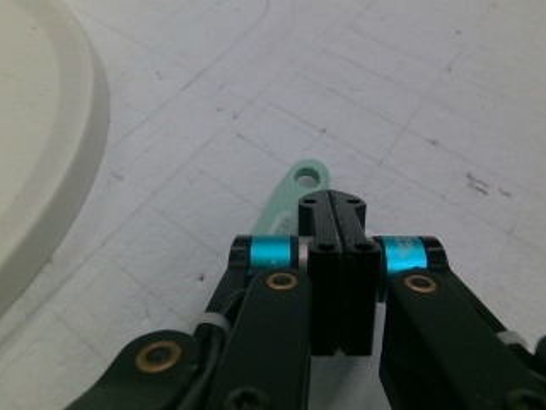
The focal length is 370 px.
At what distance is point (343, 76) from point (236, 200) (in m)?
0.07

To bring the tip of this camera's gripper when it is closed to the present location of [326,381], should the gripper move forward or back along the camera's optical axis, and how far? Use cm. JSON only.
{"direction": "back", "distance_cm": 1.9}

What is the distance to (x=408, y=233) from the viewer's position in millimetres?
116

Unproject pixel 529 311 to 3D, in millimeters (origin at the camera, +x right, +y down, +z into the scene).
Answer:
(74, 31, 103)

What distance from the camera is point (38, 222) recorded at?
0.11 meters

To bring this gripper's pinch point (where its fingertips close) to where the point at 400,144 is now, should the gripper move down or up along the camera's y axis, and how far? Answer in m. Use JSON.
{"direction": "up", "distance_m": 0.030}

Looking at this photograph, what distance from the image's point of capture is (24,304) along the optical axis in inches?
4.15

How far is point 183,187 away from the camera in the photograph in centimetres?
12.4

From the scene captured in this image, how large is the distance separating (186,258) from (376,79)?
104 millimetres

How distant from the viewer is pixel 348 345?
0.08 metres

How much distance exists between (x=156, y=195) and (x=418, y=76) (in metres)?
0.12

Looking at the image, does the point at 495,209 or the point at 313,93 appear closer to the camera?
the point at 495,209

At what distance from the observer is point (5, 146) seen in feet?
0.39

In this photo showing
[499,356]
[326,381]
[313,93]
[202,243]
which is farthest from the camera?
[313,93]

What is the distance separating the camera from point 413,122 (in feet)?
0.46

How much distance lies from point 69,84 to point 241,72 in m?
0.06

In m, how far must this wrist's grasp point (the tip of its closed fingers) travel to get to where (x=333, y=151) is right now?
0.03

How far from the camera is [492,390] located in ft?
0.15

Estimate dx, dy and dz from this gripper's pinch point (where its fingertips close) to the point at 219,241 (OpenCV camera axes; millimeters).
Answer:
(-32, 4, 2)

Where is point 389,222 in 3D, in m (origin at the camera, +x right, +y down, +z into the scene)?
(0.038, 0.006, 0.117)

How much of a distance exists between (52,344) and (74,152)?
0.183ft

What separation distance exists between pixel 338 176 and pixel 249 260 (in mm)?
58

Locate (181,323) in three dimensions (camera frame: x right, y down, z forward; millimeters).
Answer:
(-25, 32, 102)

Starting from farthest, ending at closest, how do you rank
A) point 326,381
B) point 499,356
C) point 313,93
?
point 313,93 > point 326,381 > point 499,356

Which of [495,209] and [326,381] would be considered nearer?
[326,381]

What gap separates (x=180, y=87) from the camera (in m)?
0.15

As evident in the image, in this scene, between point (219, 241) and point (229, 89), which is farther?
point (229, 89)
